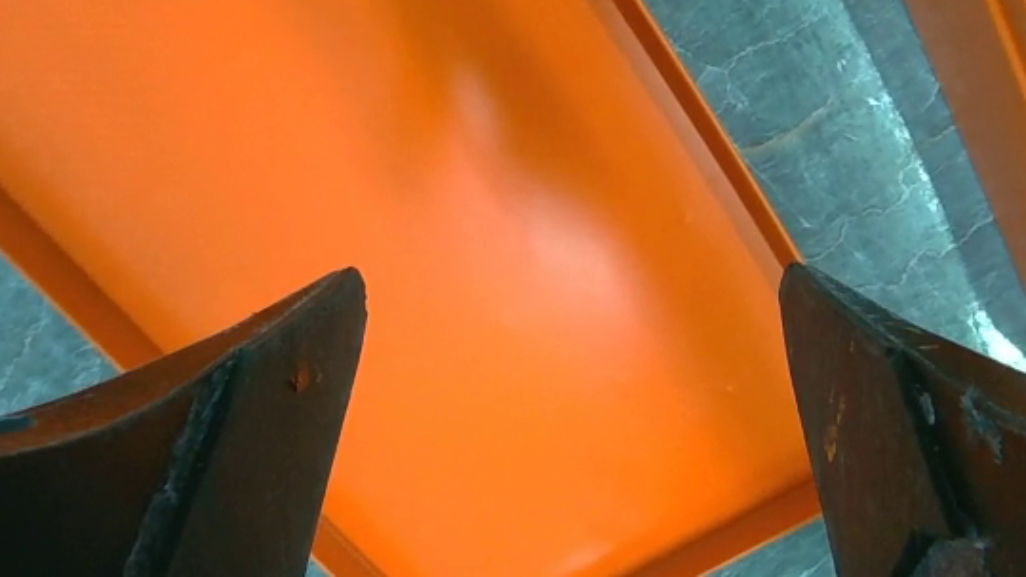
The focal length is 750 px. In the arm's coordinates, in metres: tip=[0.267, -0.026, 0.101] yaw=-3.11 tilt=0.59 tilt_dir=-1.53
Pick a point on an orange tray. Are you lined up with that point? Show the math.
Orange tray: pixel (299, 25)
Going straight down, the gripper lands at: (578, 170)
Error right in the picture ≈ -0.082 m
Error up in the picture ≈ 0.047 m
Picture right, in the arm's axes = (cos(yaw), sin(yaw)) = (cos(-3.11), sin(-3.11)) = (-1.000, -0.032)
Picture up, in the arm's axes = (-sin(yaw), cos(yaw)) = (0.032, -1.000)
Move = error right × picture right + error up × picture up = -0.082 × (-1.000, -0.032) + 0.047 × (0.032, -1.000) = (0.084, -0.044) m
Goal = tip + move = (0.267, -0.026) + (0.084, -0.044) = (0.351, -0.070) m
Distance to move = √(0.084² + (-0.044)²) = 0.095 m
Lined up (within 0.02 m)? 0.095 ≥ 0.02, so no
